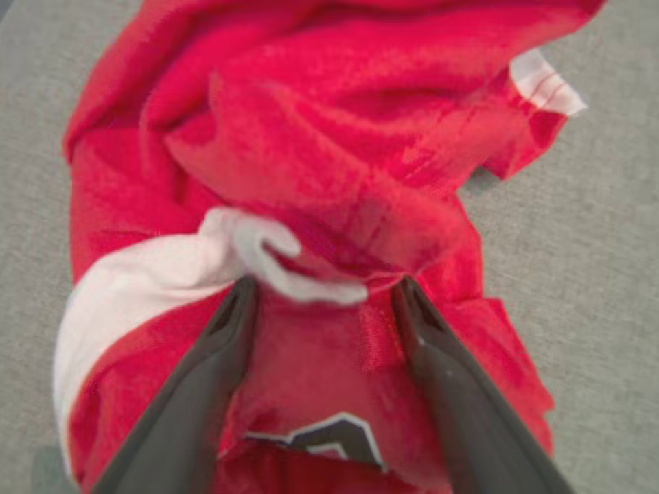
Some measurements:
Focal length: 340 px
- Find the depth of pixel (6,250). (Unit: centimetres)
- Maybe 11 centimeters.
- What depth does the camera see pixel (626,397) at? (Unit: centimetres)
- That's 10 centimeters.
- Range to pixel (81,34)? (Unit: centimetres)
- I'd say 13 centimeters.
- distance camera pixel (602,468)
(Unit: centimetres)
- 10 centimeters or so.
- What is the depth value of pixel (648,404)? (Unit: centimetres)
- About 10 centimeters.
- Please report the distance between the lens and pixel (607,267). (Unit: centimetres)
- Maybe 11 centimeters.
